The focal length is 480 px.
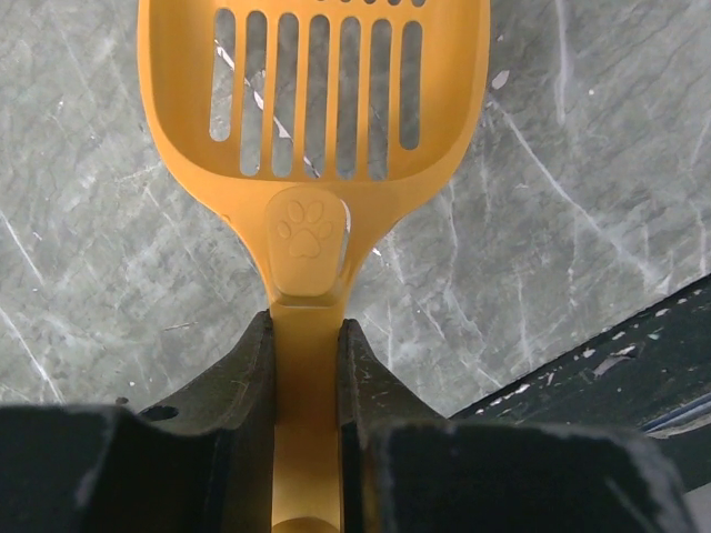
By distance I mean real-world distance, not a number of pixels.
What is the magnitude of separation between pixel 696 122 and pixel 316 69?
6.32 inches

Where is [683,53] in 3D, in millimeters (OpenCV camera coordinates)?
(131, -85, 196)

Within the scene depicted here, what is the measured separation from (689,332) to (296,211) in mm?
227

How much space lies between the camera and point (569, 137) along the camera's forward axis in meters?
0.208

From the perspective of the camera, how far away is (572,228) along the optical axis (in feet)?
0.732

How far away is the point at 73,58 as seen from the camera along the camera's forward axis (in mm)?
192

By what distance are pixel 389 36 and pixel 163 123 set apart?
0.275ft

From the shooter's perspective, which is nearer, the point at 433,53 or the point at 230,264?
the point at 433,53

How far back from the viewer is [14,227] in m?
0.219

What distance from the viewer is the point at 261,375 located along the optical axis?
9.6 centimetres

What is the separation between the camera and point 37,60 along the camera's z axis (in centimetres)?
19.2

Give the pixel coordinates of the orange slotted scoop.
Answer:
[308,111]

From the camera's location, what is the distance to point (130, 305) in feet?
0.772

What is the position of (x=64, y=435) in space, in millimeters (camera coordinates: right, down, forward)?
(-21, 12, 33)

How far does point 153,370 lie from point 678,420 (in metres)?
0.280

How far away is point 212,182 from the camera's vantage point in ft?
0.419

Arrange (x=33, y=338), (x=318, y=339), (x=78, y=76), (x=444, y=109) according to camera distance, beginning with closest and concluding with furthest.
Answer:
(x=318, y=339), (x=444, y=109), (x=78, y=76), (x=33, y=338)

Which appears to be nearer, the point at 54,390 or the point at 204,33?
the point at 204,33
